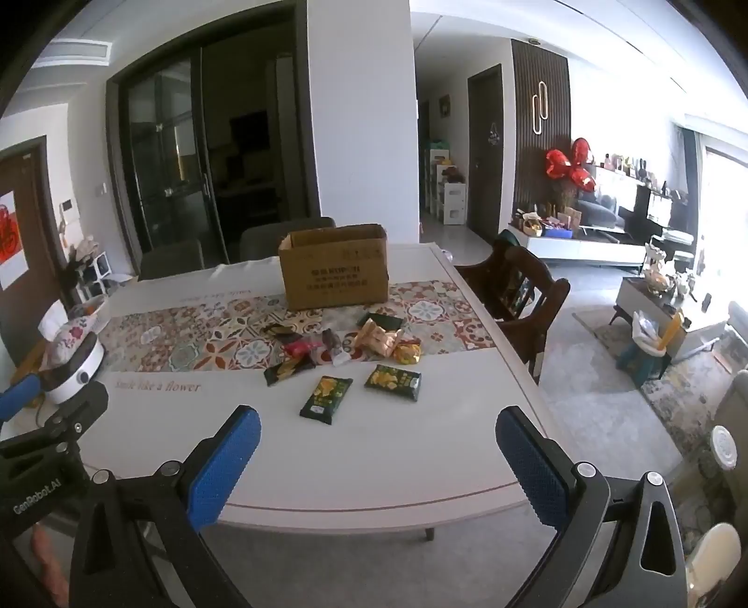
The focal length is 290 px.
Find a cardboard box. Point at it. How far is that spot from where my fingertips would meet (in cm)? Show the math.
Where the fingertips would meet: pixel (380, 401), depth ~ 12.9 cm
Cardboard box: pixel (331, 267), depth ~ 59.3 cm
Forward = object depth - fingertip depth = 59.3 - 12.9 = 46.4 cm
Right of the fingertips ~ -10.0 cm
Down from the fingertips ~ -15.1 cm
Total distance = sqrt(forward**2 + right**2 + down**2) = sqrt(46.4**2 + (-10.0)**2 + (-15.1)**2) = 49.8 cm
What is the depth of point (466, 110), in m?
2.846
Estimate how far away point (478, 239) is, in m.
3.269
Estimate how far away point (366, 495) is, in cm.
29.8
